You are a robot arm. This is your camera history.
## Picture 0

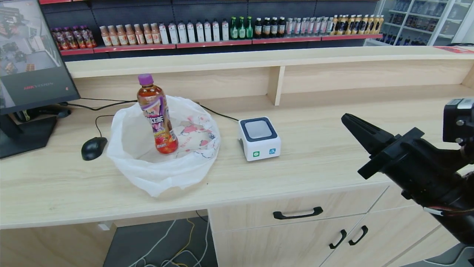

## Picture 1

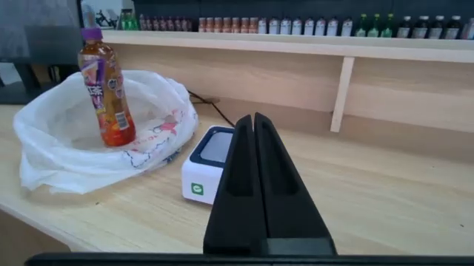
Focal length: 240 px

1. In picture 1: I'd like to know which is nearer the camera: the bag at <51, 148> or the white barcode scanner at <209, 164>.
the white barcode scanner
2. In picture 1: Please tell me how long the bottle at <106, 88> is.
22.5 centimeters
